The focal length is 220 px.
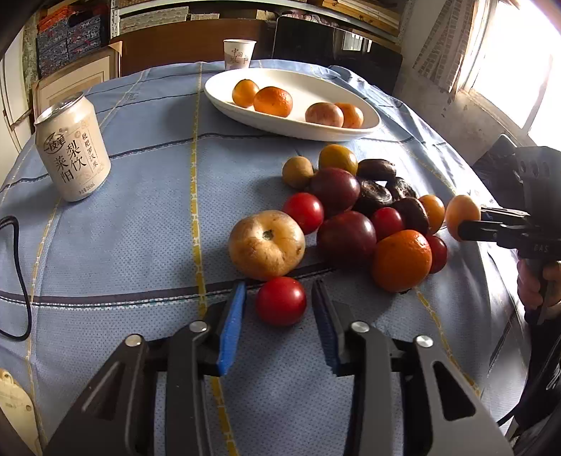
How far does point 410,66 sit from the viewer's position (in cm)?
106.4

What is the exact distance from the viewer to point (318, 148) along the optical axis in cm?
23.4

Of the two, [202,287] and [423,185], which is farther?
[423,185]

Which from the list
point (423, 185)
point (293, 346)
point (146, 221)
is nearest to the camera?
point (293, 346)

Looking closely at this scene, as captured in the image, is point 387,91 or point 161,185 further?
point 387,91

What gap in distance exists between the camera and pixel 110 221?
135 mm

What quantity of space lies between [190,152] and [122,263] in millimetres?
126

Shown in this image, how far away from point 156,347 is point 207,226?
0.096 m

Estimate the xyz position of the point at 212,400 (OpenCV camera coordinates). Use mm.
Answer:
(-35, 88, 82)

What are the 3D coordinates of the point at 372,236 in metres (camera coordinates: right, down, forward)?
(0.058, 0.005, 0.130)

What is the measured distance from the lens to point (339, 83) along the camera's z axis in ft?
1.539

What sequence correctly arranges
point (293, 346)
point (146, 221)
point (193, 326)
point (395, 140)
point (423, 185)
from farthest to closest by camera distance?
point (395, 140) → point (423, 185) → point (146, 221) → point (293, 346) → point (193, 326)

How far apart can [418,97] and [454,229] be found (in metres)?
1.626

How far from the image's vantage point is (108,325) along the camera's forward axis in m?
0.092

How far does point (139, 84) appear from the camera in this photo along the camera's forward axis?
32.6 cm

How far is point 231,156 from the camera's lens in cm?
19.9

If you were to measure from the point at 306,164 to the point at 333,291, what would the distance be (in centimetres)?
10.1

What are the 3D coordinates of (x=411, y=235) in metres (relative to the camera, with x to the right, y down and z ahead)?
(0.084, 0.005, 0.124)

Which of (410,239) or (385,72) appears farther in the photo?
(385,72)

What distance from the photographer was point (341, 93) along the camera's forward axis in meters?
0.332

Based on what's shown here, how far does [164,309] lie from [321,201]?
12.7cm

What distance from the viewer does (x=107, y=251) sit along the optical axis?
4.76 inches
